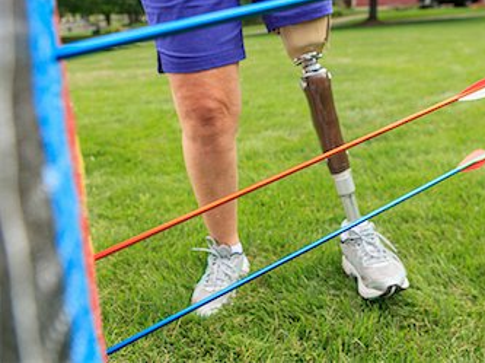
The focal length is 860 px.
Q: Please estimate how far the blue shaft seen at [293, 255] lies from the white athletic sneaker seen at [219, 276].
A: 0.38 meters.
Q: What depth does the camera see the surface at [300, 292] at?
A: 1.67 meters.
Q: Find the real distance, not the image one, between the surface at [267, 242] and the surface at [312, 25].
A: 0.55 meters.
Q: Give me the range from the camera to the blue shaft seen at [293, 255].
A: 1.32 meters.
Q: camera to the surface at [312, 25] distance pls
A: 1.59 meters.
Q: How much distance lies between the surface at [300, 292] and the surface at [245, 204], point to point?
A: 0.49 meters.
Q: Could you check which is nearer to the camera, the white athletic sneaker seen at [219, 276] or the surface at [245, 204]?
A: The white athletic sneaker seen at [219, 276].
